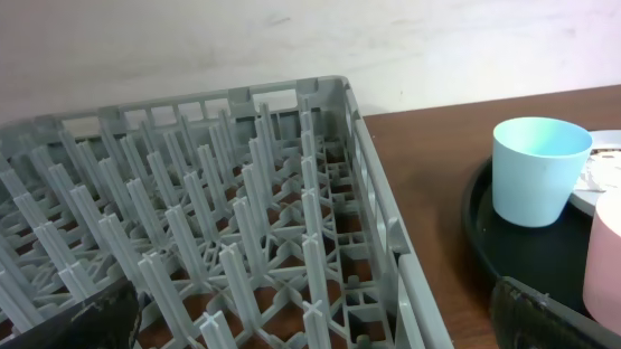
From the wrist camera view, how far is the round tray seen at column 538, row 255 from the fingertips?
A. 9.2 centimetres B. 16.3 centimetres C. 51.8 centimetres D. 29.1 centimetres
D.
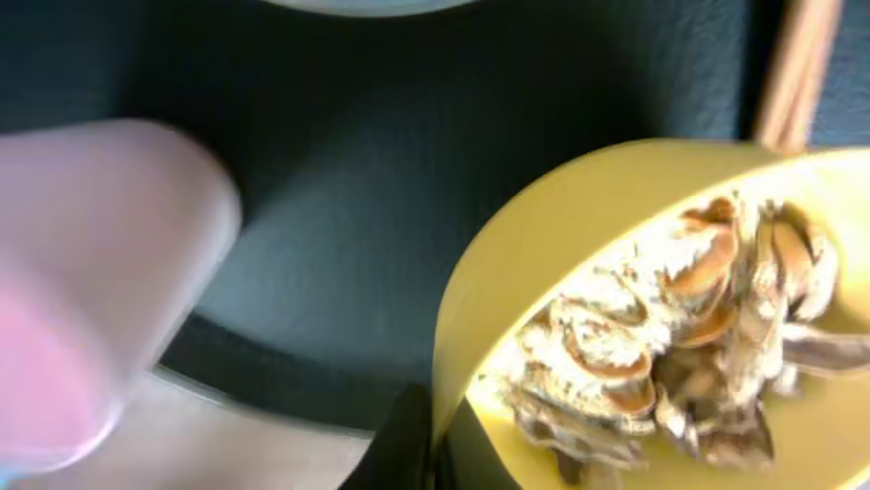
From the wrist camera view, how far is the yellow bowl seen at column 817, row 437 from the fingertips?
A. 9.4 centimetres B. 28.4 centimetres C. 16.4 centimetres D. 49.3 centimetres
A.
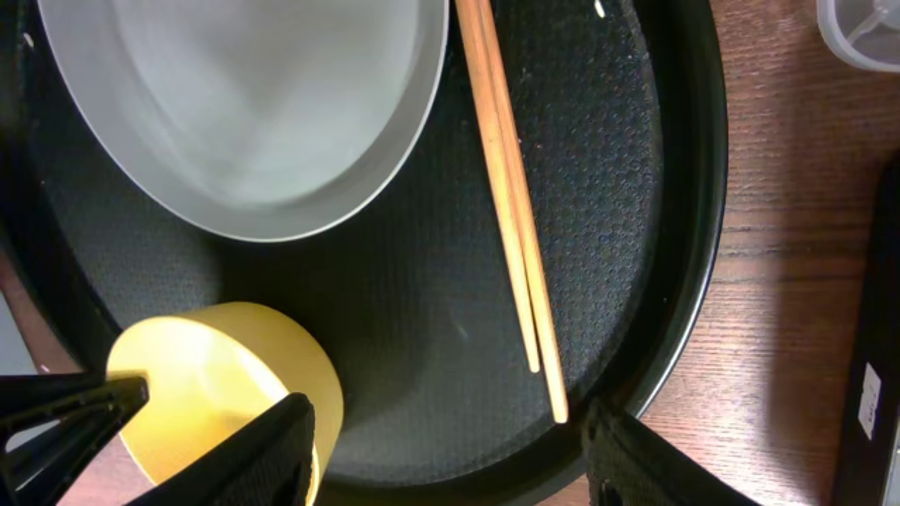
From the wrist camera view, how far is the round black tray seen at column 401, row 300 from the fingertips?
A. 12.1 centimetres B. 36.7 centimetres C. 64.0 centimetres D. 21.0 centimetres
A.
